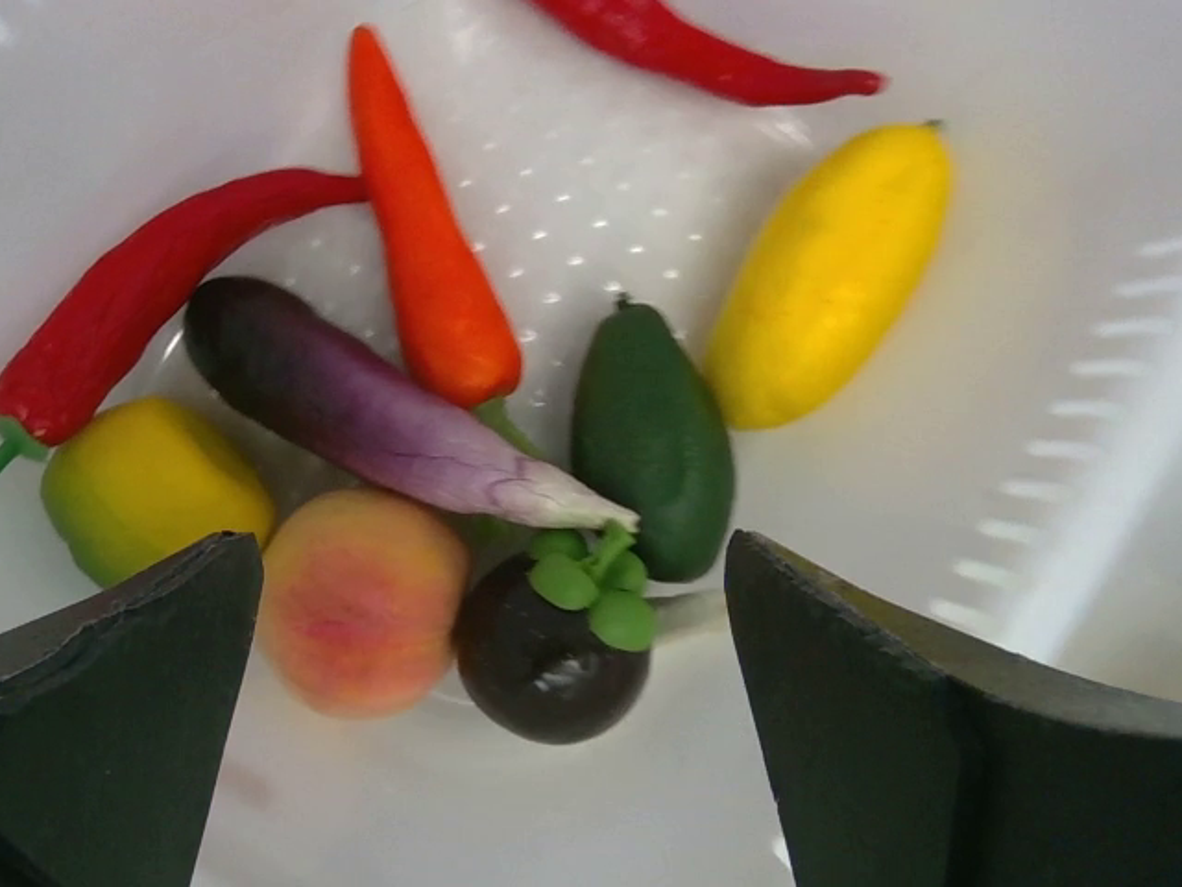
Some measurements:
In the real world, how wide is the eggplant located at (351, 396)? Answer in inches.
1.4 inches
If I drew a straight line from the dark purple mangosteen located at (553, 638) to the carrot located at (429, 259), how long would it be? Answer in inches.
5.4 inches
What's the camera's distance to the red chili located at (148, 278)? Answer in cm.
26.1 centimetres
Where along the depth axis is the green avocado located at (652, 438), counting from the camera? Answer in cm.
26.9 centimetres
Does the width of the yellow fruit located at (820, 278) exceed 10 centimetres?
no
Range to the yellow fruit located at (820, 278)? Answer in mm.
269 millimetres
